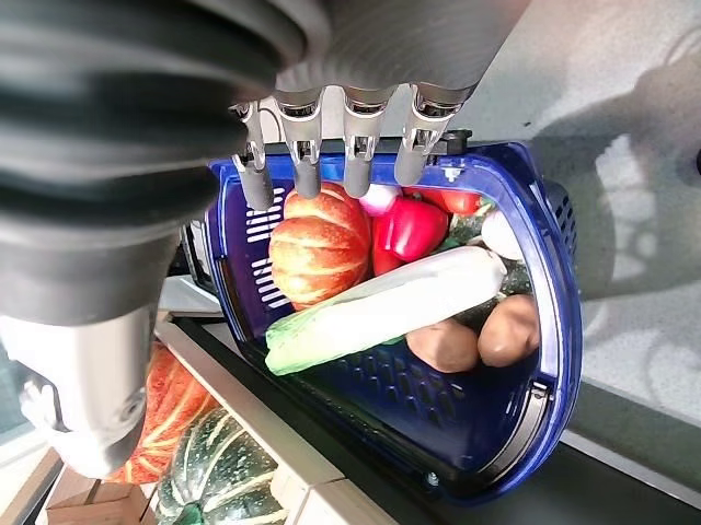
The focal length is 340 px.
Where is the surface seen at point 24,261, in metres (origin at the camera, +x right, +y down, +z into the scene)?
(-0.039, -0.003, 0.046)

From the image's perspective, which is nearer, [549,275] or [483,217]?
[549,275]

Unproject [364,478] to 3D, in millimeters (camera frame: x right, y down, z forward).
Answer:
(35, 197, 352)

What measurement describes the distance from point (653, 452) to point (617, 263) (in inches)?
11.98

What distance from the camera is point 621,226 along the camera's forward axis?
1.671ft

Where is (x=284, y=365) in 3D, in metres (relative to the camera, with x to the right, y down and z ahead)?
(-0.057, 0.107, 0.444)

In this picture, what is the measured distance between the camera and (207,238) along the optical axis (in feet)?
1.791

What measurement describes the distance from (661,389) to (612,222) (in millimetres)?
269

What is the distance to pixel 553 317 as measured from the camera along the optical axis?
0.250 meters

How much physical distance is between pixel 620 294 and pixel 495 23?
0.622 m

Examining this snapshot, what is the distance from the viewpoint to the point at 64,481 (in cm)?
60.5

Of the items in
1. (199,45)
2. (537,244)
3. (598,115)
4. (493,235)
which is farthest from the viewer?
(598,115)

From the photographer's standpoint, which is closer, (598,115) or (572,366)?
(572,366)

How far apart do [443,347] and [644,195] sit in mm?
357

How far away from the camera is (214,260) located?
557mm

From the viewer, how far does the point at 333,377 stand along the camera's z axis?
489 mm

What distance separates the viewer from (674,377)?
0.516m

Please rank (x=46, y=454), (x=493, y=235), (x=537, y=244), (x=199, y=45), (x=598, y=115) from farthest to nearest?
(x=46, y=454), (x=598, y=115), (x=493, y=235), (x=537, y=244), (x=199, y=45)

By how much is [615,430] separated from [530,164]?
564mm

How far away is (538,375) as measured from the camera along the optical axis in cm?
26.3

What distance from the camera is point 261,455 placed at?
0.400 m

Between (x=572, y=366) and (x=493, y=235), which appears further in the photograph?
(x=493, y=235)

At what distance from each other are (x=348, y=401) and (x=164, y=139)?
433 mm
